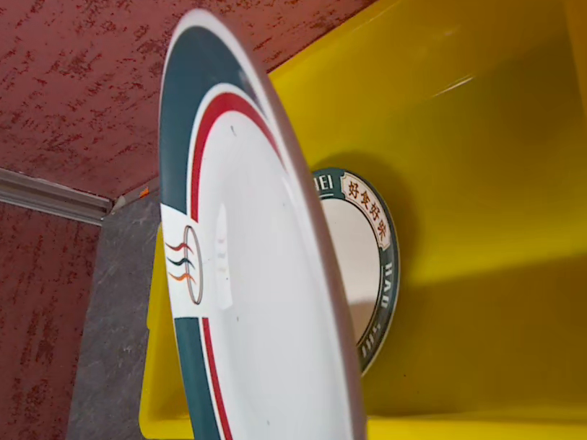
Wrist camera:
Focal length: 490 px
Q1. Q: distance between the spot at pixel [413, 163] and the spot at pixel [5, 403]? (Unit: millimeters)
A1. They're about 689 millimeters apart.

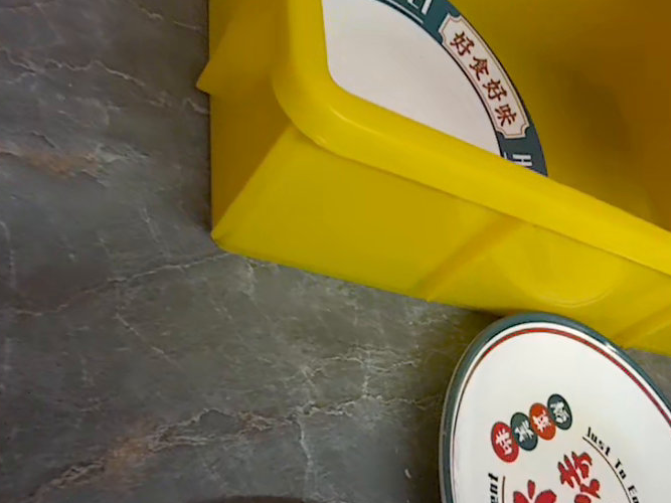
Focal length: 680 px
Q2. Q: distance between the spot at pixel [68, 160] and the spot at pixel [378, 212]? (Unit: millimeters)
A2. They're about 110 millimeters apart.

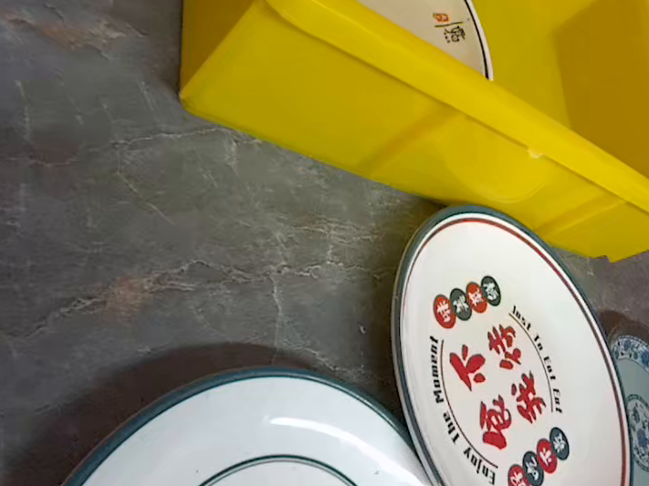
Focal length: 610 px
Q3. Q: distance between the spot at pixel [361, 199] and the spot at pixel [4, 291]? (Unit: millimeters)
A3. They're about 167 millimeters apart.

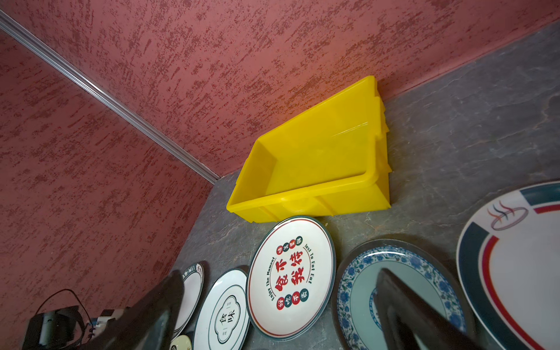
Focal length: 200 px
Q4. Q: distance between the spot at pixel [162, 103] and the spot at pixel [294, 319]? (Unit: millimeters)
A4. They're about 760 millimeters apart.

